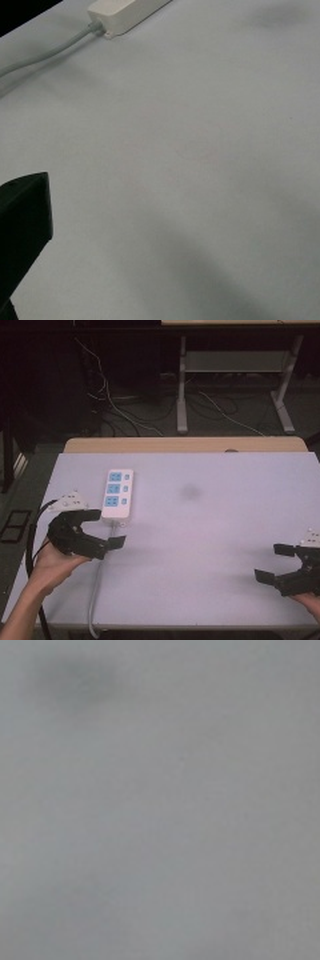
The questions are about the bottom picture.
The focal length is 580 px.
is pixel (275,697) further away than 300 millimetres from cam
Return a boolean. True
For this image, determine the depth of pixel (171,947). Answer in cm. 24.6 centimetres.
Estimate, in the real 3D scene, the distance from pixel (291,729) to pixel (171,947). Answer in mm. 183 millimetres.
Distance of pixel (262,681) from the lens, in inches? 15.8 inches.
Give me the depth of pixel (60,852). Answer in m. 0.271 metres.
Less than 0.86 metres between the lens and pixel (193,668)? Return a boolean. True
